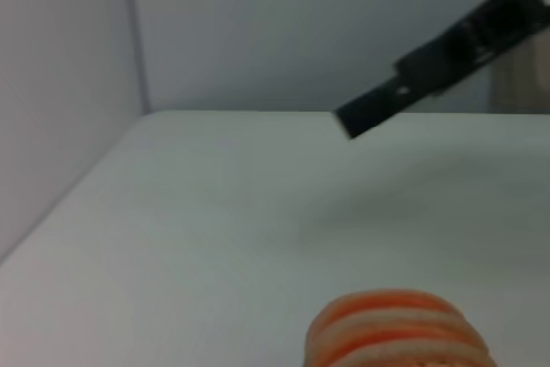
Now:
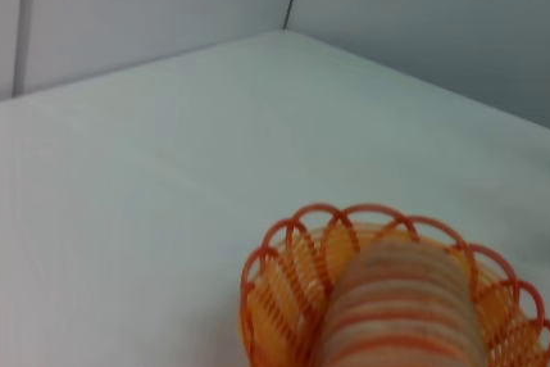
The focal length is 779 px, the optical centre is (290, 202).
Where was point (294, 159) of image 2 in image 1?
[216, 294]
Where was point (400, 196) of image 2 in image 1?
[335, 288]
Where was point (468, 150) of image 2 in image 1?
[377, 184]
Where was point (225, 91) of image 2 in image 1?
[117, 235]
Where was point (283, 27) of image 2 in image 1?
[144, 111]
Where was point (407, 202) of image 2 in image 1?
[343, 291]
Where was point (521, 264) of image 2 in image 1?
[477, 317]
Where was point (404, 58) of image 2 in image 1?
[275, 95]
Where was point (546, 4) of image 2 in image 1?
out of view
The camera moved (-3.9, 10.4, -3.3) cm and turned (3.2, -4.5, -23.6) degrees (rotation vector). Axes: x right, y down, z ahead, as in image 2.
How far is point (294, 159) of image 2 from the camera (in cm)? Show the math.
Same point in image 1: (216, 294)
Lens distortion: small
Without the rotation = (216, 294) rotated by (-3.2, 4.5, 23.6) degrees = (236, 311)
Shift in y = 311 - 159 = 152 px
Pixels from centre = 311 - 202 = 109 px
Depth = (focal length * move down - pixels from centre * move ahead) / shift = (779 * 10.4 - 109 * (-3.3)) / 152 = (8101.6 - (-359.7)) / 152 = 8461.3 / 152 = 55.7 cm
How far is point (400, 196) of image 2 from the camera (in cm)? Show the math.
Same point in image 1: (335, 288)
Lens distortion: small
Without the rotation = (335, 288) rotated by (-3.2, 4.5, 23.6) degrees = (348, 355)
Shift in y = 355 - 196 = 159 px
Pixels from centre = 355 - 202 = 153 px
Depth = (focal length * move down - pixels from centre * move ahead) / shift = (779 * 10.4 - 153 * (-3.3)) / 159 = (8101.6 - (-504.9)) / 159 = 8606.5 / 159 = 54.1 cm
